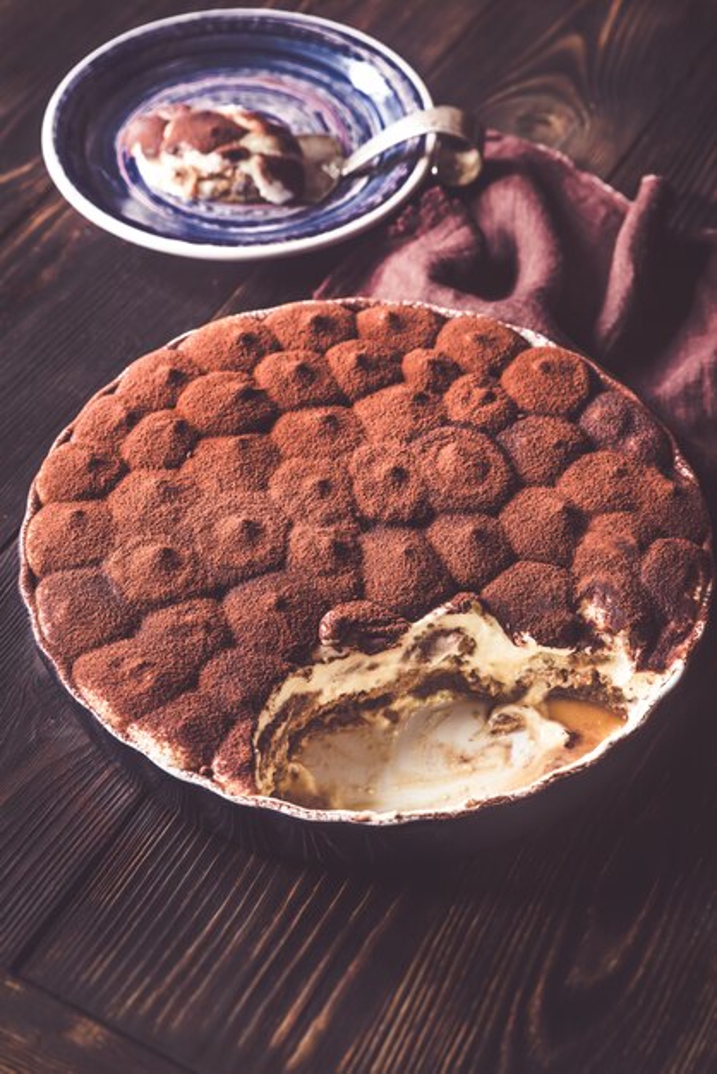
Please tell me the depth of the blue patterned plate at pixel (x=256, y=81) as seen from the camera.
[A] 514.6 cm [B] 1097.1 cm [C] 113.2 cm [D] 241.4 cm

C

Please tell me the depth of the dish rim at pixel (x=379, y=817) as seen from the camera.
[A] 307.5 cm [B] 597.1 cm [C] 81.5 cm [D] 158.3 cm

C

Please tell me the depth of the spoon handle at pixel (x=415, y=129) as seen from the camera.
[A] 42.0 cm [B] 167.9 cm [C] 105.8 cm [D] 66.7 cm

C

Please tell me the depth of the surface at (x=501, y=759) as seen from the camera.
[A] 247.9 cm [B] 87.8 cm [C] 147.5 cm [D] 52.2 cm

B

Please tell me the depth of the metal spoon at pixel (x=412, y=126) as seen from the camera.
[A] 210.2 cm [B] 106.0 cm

B

